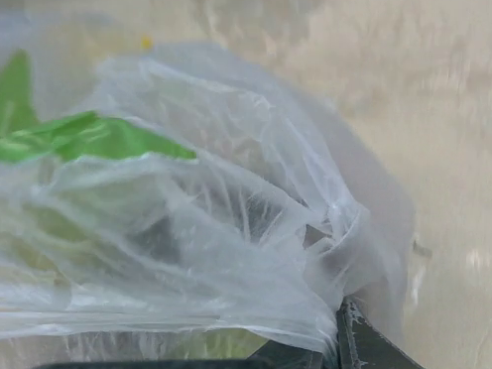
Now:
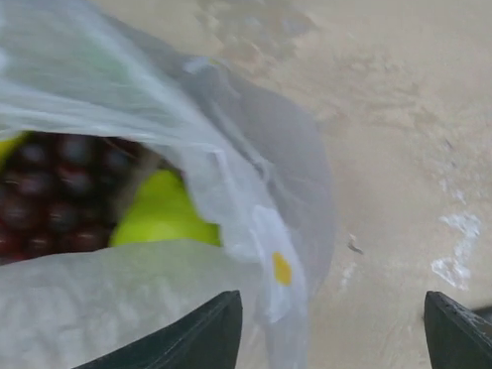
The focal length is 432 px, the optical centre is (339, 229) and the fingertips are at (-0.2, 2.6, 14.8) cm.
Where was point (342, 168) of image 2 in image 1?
[389, 156]
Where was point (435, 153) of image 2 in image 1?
out of view
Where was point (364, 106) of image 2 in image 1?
[402, 77]
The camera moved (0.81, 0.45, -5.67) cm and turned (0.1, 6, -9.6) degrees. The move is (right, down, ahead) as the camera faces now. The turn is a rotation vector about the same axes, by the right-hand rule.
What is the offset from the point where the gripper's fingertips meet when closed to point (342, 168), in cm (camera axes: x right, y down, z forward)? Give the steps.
Same point in image 1: (389, 156)
Lens distortion: small
Without the rotation = (389, 156) rotated by (-0.1, -6, 9.6) degrees = (355, 163)
Parallax in x = 355 - 342 = 13 px
Pixels from centre = 355 - 339 = 16 px
Depth = (focal length * move right - pixels from centre * move ahead) / parallax = (432 * 0.81 - 16 * (-5.67)) / 13 = (349.92 - (-90.72)) / 13 = 440.64 / 13 = 33.9 cm
Right of the camera = (x - centre x) * depth / focal length = (342 - 339) * 33.9 / 432 = 0.2 cm
Down from the camera = (y - centre y) * depth / focal length = (168 - 229) * 33.9 / 432 = -4.8 cm
From the fingertips = (right, down, depth) - fingertips = (0.2, -4.8, 33.9) - (-0.2, 2.6, 14.8) = (0.4, -7.4, 19.1) cm
Is that point where the fingertips would close? no
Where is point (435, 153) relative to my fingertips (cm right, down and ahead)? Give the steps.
Same point in image 1: out of view, so can't triangulate
Depth ~ 34.5 cm
Right of the camera = (x - centre x) * depth / focal length = (435 - 339) * 34.5 / 432 = 7.7 cm
Down from the camera = (y - centre y) * depth / focal length = (153 - 229) * 34.5 / 432 = -6.1 cm
From the fingertips = (right, down, depth) - fingertips = (7.7, -6.1, 34.5) - (-0.2, 2.6, 14.8) = (7.9, -8.7, 19.7) cm
Is that point where the fingertips would close? no
